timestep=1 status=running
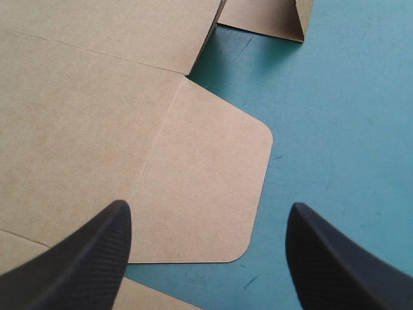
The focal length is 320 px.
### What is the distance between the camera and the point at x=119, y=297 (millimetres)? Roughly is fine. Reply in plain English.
The camera is 219 mm from the point at x=119, y=297.

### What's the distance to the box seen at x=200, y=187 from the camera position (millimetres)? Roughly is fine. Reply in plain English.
It's about 261 mm away.

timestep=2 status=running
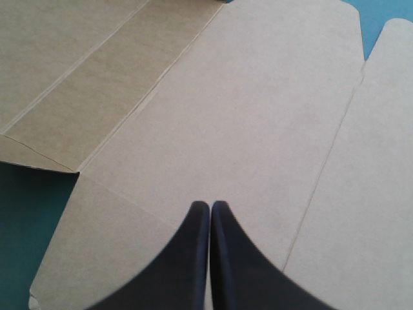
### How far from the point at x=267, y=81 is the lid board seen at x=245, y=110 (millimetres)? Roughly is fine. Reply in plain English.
About 48 mm.

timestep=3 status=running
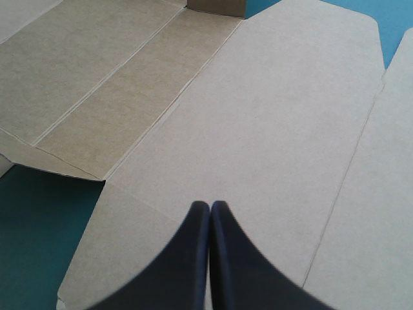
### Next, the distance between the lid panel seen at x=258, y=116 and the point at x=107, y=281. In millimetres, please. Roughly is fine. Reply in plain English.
Close to 205 mm.

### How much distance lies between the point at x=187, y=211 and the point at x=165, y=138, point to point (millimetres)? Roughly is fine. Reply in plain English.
Somewhere around 82 mm.

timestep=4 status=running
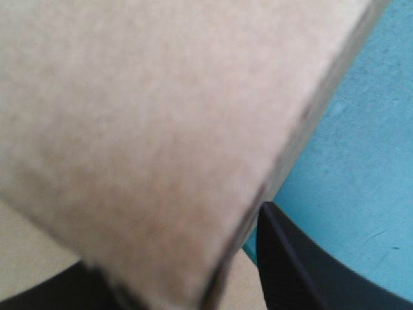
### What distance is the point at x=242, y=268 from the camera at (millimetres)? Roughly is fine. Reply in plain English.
Approximately 226 mm.

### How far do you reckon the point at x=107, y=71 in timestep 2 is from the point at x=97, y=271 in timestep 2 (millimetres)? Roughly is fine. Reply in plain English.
About 205 mm, straight-line.

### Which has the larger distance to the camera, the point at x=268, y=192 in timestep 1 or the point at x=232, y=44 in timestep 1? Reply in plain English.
The point at x=232, y=44 in timestep 1 sits farther back.

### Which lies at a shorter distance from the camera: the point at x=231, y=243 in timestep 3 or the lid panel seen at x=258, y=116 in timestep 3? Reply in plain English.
The point at x=231, y=243 in timestep 3, I think.

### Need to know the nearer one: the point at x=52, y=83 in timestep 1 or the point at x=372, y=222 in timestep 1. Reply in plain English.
The point at x=372, y=222 in timestep 1, it seems.

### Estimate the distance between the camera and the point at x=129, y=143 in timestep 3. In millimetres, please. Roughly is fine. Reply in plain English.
316 mm from the camera.

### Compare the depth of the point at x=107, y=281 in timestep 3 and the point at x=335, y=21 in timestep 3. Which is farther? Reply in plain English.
Looks like the point at x=335, y=21 in timestep 3.

